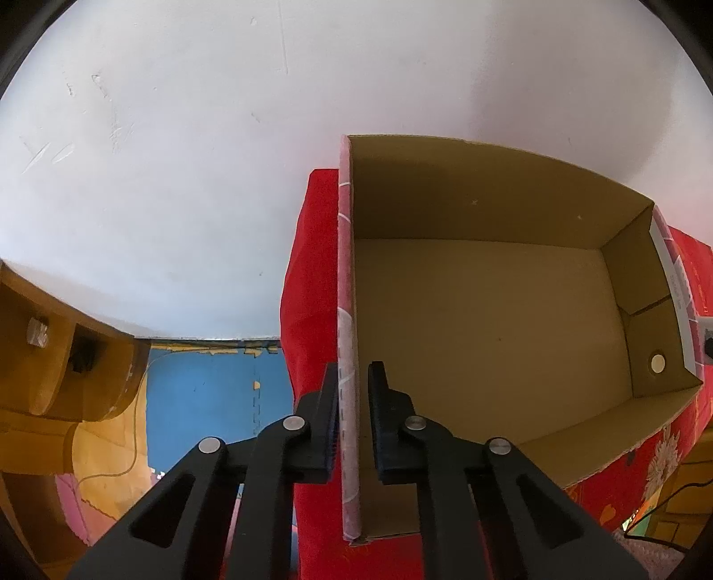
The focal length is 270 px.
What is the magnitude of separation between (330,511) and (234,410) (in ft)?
2.674

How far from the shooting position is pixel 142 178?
0.730 ft

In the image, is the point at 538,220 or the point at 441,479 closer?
the point at 441,479

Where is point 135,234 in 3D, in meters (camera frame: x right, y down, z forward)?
(-0.327, -0.095, 0.305)

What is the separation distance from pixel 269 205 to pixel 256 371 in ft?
2.294

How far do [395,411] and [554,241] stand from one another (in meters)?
0.214

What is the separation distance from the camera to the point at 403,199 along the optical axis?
0.543 ft

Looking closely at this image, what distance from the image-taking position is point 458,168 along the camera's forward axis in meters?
0.140

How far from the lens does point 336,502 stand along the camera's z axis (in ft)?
0.476

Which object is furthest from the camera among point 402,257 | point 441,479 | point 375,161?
point 402,257

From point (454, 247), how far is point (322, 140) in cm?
15.6

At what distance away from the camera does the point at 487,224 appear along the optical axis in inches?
7.15

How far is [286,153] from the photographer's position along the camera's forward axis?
0.782 ft

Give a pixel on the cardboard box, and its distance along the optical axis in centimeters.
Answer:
(490, 321), 17.2 centimeters

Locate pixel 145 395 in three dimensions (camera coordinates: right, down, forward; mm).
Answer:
(-837, 388, 810)

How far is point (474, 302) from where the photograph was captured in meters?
0.178

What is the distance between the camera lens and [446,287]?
0.598ft
